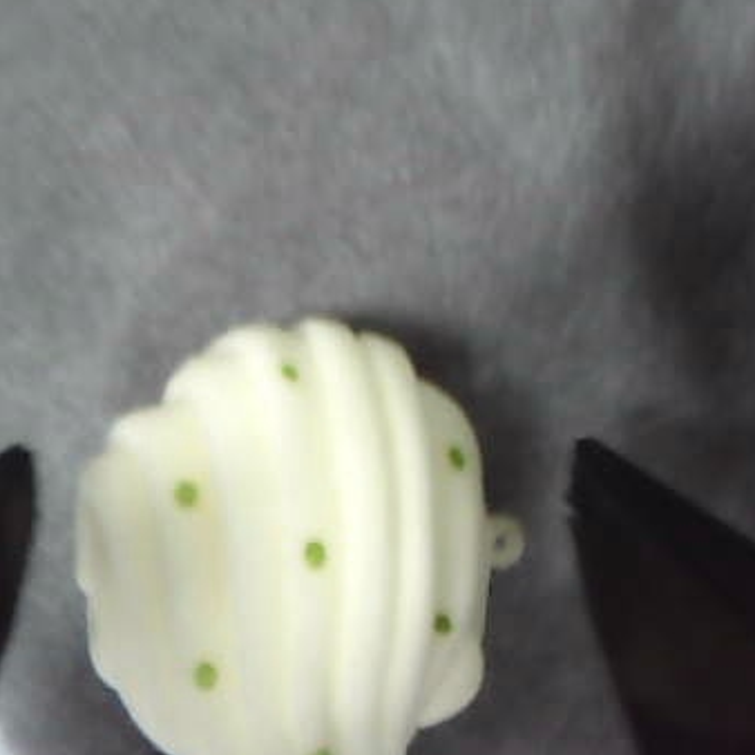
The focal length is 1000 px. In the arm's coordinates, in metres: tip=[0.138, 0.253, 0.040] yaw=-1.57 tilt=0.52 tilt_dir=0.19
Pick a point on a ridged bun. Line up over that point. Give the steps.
Ridged bun: pixel (295, 539)
Spot straight below the gripper: (307, 477)
Gap right in the image ≈ -0.001 m
Gap up in the image ≈ -0.006 m
Image right, in the arm's axes = (cos(yaw), sin(yaw)) = (cos(-1.57), sin(-1.57)) = (0.001, -1.000)
Image up, in the arm's axes = (-sin(yaw), cos(yaw)) = (1.000, 0.001)
Move = gap right × image right + gap up × image up = -0.001 × (0.001, -1.000) + (-0.006) × (1.000, 0.001) = (-0.006, 0.001) m
New position = tip + move = (0.138, 0.253) + (-0.006, 0.001) = (0.132, 0.254) m
Distance to move = √((-0.006)² + 0.001²) = 0.006 m
Already lined up (within 0.02 m)? 0.006 < 0.02, so yes
